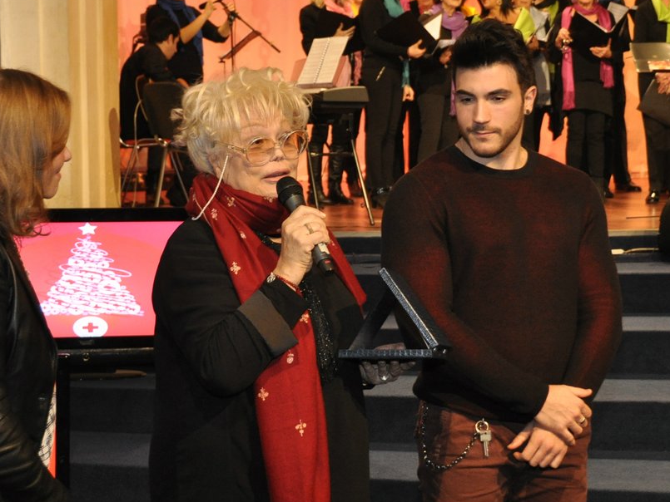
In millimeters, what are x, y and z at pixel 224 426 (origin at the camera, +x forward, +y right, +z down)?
(2367, -216, 344)

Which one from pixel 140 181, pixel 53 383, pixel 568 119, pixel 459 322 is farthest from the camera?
pixel 140 181

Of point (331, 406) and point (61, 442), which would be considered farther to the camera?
point (61, 442)

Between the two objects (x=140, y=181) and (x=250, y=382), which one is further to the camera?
(x=140, y=181)

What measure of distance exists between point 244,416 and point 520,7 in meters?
7.93

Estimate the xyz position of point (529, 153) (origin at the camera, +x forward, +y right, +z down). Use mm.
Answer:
(2785, 444, -222)

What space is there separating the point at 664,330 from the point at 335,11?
5.28 metres

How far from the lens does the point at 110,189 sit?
6825mm

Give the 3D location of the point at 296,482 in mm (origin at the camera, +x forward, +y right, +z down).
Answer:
(2304, -73, 442)

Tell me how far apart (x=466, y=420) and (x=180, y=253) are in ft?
2.41

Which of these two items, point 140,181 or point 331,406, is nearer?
point 331,406

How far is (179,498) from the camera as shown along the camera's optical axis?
7.68ft

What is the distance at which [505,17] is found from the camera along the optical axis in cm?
967

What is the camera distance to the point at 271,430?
233 centimetres

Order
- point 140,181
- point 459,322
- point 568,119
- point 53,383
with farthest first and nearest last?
point 140,181 > point 568,119 > point 459,322 > point 53,383

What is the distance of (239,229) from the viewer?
241cm

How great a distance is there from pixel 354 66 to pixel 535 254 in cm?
707

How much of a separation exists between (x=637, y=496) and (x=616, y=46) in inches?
241

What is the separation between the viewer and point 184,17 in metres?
9.52

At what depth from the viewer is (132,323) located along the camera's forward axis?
4.70 metres

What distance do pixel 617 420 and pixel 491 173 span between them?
2.00 meters

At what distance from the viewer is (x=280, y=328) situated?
89.8 inches

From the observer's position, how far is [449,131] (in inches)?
367
